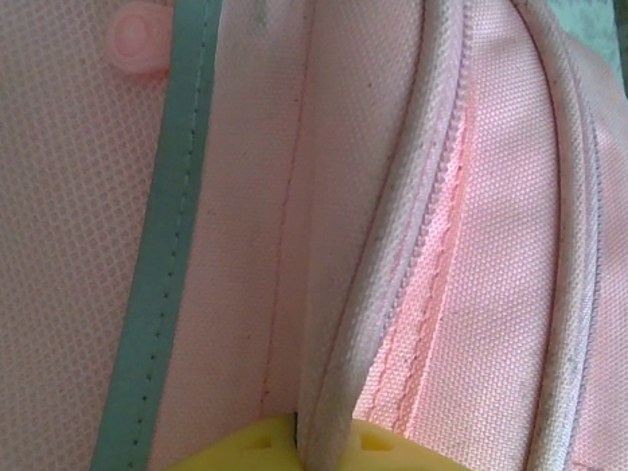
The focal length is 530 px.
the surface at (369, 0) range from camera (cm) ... 8.1
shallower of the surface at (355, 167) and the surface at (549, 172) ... surface at (355, 167)
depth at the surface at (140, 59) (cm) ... 9.9
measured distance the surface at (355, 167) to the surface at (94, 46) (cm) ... 5.9
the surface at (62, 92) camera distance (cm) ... 9.9
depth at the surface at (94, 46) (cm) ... 10.0
